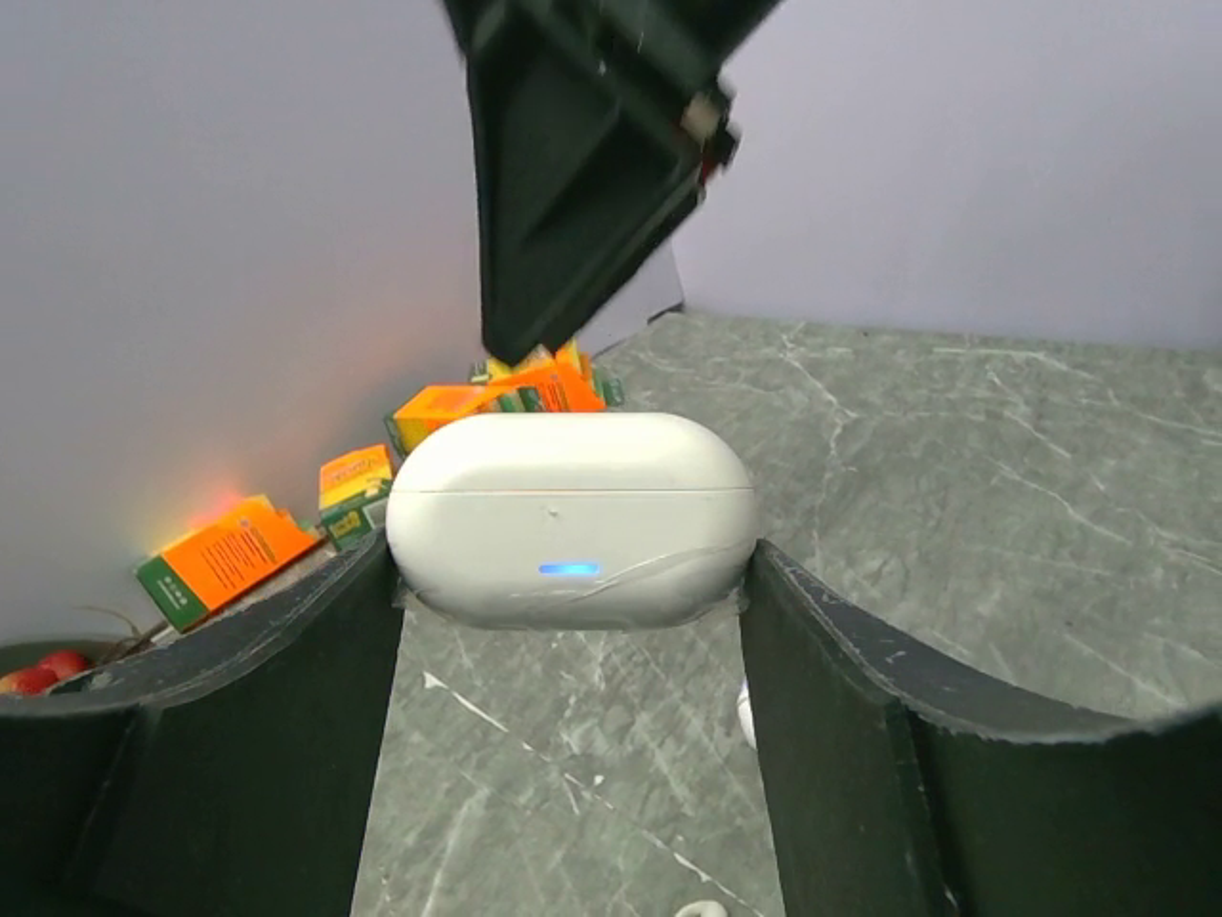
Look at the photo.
The distance from the camera to the white charging case comes out to 5 in.
